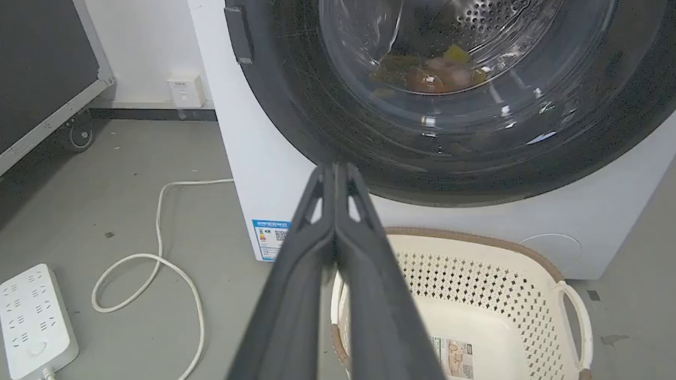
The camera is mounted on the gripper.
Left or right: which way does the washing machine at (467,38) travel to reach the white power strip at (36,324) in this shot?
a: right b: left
b
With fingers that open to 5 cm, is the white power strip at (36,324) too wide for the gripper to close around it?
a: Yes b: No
a
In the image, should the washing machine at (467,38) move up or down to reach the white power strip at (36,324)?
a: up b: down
b
